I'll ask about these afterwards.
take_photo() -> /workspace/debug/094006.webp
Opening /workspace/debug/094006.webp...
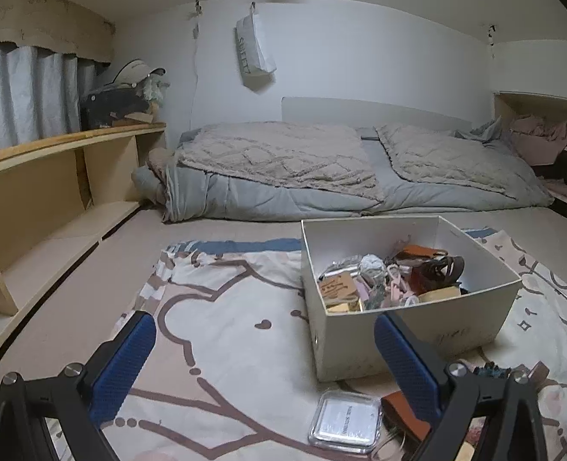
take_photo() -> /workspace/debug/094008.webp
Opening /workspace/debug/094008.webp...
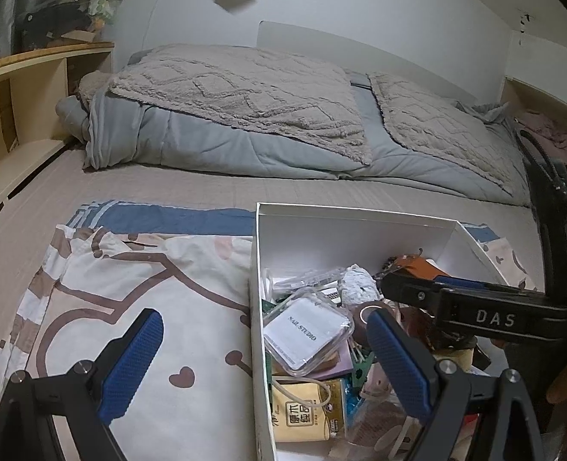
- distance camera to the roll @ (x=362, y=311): 242 mm
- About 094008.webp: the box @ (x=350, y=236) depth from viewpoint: 326 mm
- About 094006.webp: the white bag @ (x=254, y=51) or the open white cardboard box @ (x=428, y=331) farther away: the white bag
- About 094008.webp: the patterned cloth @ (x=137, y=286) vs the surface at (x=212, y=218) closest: the patterned cloth @ (x=137, y=286)
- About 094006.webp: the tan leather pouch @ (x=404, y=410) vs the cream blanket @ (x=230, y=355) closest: the tan leather pouch
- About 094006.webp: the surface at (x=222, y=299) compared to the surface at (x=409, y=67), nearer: the surface at (x=222, y=299)
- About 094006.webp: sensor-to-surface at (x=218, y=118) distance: 1141 mm
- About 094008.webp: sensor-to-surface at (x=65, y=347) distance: 181 mm
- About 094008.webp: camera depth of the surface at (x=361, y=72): 912 mm
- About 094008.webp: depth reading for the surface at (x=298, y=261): 337 mm
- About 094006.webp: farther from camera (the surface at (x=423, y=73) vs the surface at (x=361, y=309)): the surface at (x=423, y=73)
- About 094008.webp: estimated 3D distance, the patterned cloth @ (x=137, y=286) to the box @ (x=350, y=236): 273 mm
